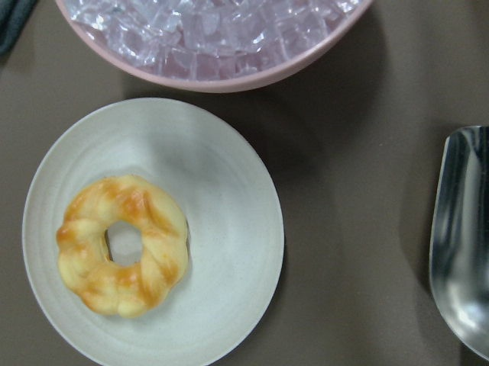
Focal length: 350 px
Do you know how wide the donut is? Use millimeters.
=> 102 millimetres
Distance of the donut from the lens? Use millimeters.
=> 264 millimetres
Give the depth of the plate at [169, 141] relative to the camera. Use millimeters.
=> 281 millimetres
